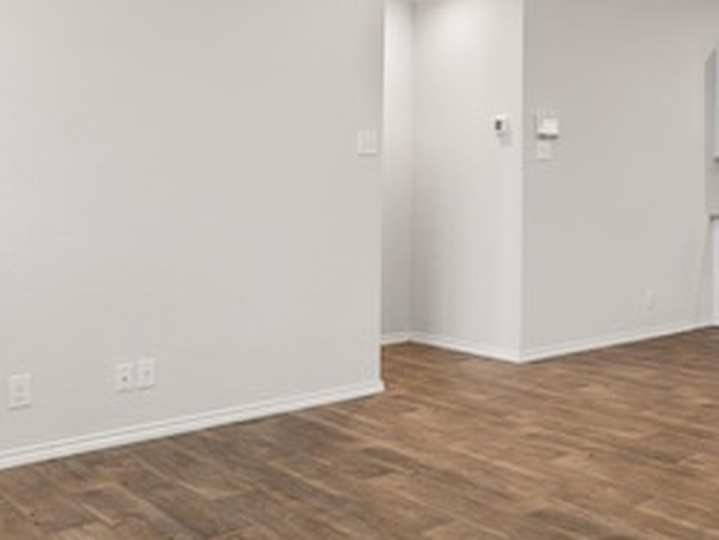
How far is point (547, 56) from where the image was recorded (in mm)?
5368

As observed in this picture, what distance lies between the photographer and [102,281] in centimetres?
394

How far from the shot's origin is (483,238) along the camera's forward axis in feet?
18.3

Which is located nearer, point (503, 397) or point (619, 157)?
point (503, 397)

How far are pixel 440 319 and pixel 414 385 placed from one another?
4.11ft

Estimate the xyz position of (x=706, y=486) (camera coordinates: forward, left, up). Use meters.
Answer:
(2.94, -1.27, -0.79)

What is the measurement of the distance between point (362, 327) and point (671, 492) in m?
2.11

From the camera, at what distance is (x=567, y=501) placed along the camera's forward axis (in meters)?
2.90

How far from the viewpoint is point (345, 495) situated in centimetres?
312

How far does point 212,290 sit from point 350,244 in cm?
77

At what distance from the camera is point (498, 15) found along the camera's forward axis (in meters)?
5.42

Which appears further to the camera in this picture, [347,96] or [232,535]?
[347,96]

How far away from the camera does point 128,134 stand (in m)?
3.96

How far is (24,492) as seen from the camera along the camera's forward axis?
3.42 metres

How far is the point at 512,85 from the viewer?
5318 mm

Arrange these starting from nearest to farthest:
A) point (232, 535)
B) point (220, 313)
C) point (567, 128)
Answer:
point (232, 535) < point (220, 313) < point (567, 128)

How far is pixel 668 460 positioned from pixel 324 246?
2068mm

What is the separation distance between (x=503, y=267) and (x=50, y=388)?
273 cm

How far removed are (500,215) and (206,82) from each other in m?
2.12

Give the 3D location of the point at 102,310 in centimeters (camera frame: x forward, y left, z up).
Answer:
(395, 104, -16)

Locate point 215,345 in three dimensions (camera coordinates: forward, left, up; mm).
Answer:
(4236, 628, -343)

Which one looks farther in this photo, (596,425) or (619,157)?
(619,157)

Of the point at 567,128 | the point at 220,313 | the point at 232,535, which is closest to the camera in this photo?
the point at 232,535
